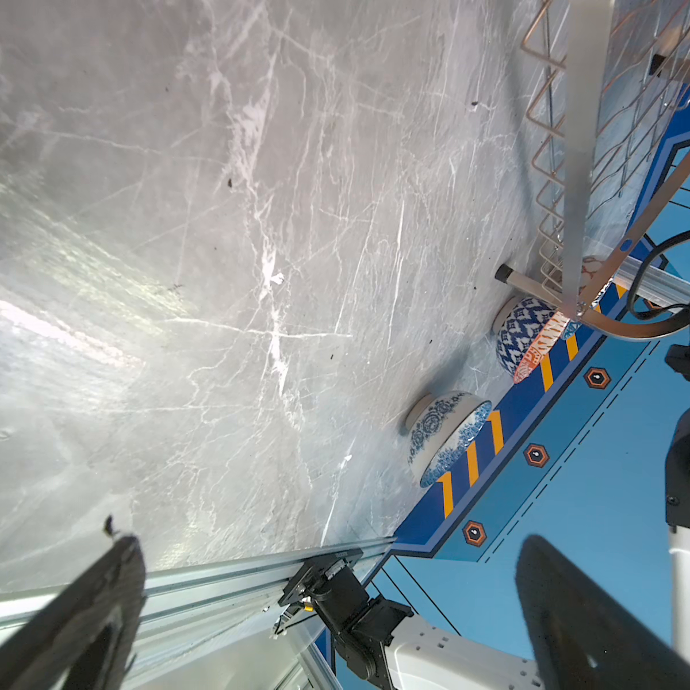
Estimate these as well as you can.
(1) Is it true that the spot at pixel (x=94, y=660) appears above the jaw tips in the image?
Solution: No.
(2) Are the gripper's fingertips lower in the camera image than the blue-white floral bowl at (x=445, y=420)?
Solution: Yes.
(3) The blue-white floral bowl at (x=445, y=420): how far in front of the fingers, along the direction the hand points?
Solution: That'd be 259mm.
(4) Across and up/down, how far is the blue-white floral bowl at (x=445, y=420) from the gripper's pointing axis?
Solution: Go 120mm to the right and 162mm down.
